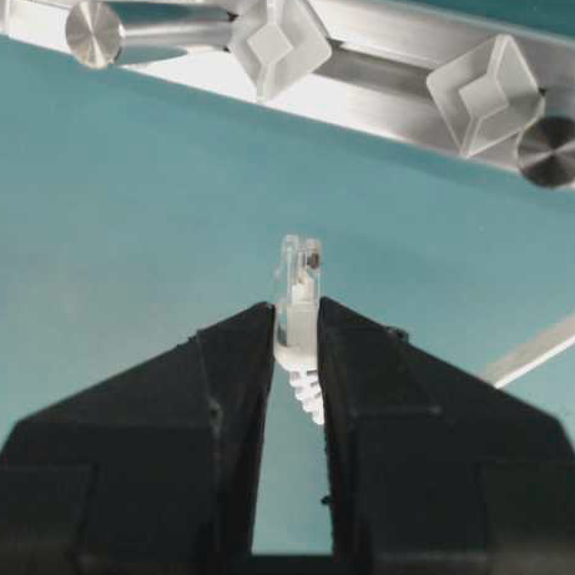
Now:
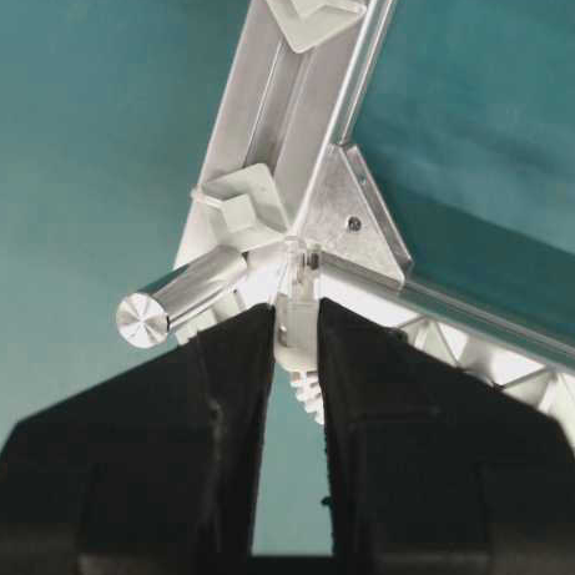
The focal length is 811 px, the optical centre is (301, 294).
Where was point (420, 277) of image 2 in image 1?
out of view
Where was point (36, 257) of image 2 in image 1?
out of view
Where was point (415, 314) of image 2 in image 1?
out of view
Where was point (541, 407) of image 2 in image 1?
[267, 20]
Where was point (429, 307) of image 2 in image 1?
out of view
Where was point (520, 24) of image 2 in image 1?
out of view
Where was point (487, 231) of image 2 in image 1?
out of view
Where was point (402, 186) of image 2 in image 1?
out of view
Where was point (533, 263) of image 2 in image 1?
out of view
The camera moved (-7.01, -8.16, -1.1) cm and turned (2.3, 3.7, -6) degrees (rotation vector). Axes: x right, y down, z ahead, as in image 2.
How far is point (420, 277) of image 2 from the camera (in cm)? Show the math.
In image 1: out of view, so can't triangulate
Depth by eye ~ 23.0 cm
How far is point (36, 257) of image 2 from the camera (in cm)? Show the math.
In image 1: out of view, so can't triangulate
Depth by eye ~ 26.9 cm
